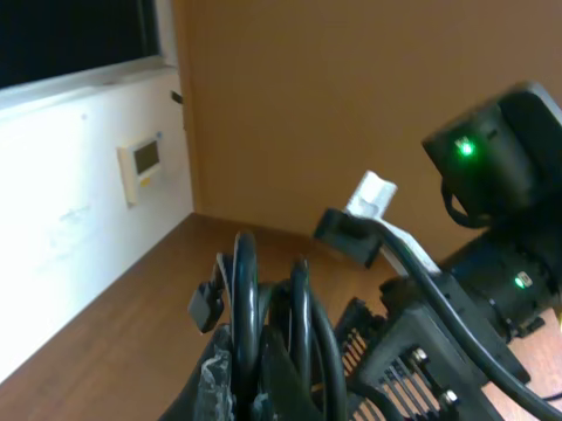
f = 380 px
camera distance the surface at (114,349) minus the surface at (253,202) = -34.5 centimeters
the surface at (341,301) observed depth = 72.6 centimeters
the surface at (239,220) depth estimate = 98.2 centimeters
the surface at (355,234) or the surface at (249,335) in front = the surface at (249,335)
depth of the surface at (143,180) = 77.1 centimeters
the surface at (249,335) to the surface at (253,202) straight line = 86.9 centimeters
